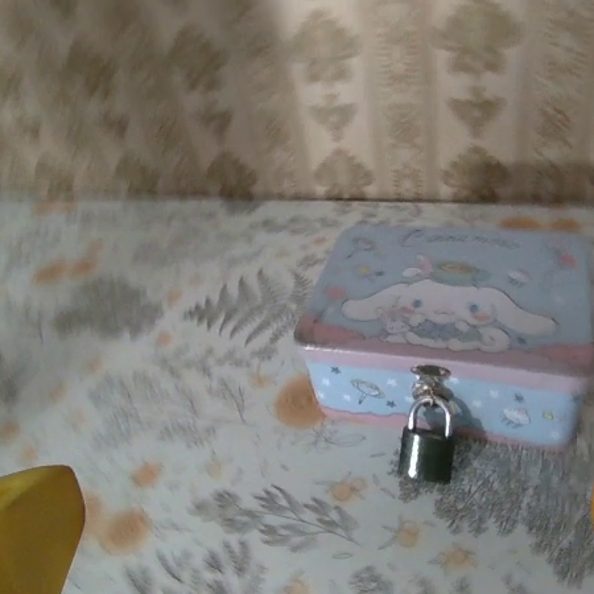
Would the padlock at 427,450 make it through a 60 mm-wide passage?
yes
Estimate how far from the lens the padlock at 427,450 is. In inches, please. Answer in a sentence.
The padlock at 427,450 has a depth from the camera of 12.1 in.
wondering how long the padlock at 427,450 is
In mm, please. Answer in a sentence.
Along its longest axis, the padlock at 427,450 measures 52 mm.
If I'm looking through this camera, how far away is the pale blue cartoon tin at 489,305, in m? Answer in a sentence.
The pale blue cartoon tin at 489,305 has a depth from the camera of 0.314 m.
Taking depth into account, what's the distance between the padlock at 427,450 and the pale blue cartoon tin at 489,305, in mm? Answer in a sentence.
The vector from the padlock at 427,450 to the pale blue cartoon tin at 489,305 has a length of 95 mm.
